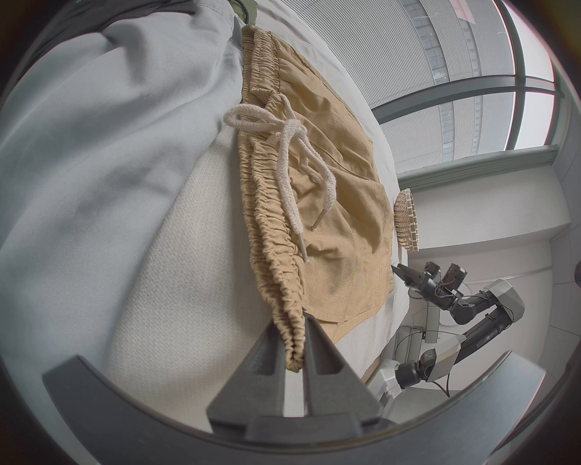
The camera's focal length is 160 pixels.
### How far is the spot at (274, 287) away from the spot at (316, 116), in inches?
Approximately 6.8 in

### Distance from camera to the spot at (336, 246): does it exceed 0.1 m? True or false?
True

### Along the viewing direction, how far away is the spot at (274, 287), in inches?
Approximately 3.2 in

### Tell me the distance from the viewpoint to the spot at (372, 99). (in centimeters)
Approximately 95.7 cm

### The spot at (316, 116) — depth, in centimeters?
Approximately 14.5 cm

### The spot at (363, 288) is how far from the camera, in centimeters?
Approximately 22.9 cm

